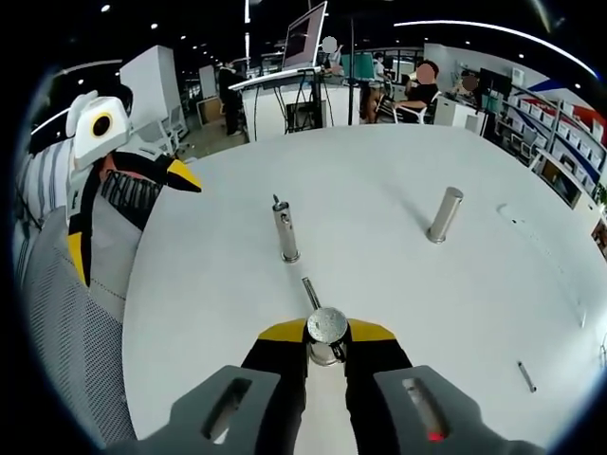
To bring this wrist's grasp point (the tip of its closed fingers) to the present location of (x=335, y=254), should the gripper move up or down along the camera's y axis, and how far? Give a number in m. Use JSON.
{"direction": "up", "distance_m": 0.040}

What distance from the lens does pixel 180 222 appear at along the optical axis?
25.2 cm

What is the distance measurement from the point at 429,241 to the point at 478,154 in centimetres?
47.9

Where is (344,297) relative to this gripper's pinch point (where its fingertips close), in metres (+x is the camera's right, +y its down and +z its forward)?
(0.021, -0.006, 0.041)

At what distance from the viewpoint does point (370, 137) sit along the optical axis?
0.445 m

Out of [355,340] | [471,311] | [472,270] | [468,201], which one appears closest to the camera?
[355,340]

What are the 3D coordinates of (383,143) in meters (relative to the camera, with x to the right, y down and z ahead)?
(0.157, -0.207, 0.417)

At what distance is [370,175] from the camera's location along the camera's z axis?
1.014 feet

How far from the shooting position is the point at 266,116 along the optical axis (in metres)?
1.524

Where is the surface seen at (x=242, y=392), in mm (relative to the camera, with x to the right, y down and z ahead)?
(-25, 53, 48)

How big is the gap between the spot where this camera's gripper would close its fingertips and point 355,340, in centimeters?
4.5

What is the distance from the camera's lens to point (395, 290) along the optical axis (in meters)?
0.167

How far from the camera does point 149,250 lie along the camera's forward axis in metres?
0.213

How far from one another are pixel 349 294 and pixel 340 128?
48.5cm

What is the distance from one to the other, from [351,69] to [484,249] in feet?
5.741

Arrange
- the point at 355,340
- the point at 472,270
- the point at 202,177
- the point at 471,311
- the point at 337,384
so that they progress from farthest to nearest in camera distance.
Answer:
the point at 202,177
the point at 472,270
the point at 471,311
the point at 337,384
the point at 355,340

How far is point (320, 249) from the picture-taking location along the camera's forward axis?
0.206 metres

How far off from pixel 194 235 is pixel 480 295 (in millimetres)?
343

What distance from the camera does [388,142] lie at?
42.2 cm

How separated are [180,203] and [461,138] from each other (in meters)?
0.828

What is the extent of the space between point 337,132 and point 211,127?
4.694m

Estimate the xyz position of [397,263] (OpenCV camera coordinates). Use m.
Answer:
(0.081, 0.031, 0.187)

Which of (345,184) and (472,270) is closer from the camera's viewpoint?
(472,270)

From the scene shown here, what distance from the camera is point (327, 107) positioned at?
1.644 m

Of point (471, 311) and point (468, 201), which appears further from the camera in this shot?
point (468, 201)

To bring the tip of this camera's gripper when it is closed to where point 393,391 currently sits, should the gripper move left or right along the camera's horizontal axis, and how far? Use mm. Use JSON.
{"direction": "right", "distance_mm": 20}

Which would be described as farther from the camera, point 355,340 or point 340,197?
point 340,197
